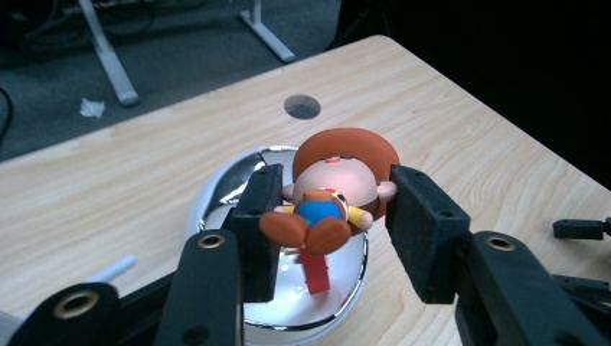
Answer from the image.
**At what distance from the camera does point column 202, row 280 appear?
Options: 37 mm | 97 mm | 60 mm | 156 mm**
60 mm

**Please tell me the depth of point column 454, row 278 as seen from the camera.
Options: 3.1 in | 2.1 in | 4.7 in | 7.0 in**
3.1 in

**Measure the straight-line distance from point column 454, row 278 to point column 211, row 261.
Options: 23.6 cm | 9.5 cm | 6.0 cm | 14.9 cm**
6.0 cm

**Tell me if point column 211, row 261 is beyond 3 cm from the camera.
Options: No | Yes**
Yes

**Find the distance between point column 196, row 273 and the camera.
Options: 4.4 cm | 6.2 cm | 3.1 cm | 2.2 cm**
6.2 cm

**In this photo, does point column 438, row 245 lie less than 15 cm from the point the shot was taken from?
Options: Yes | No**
Yes

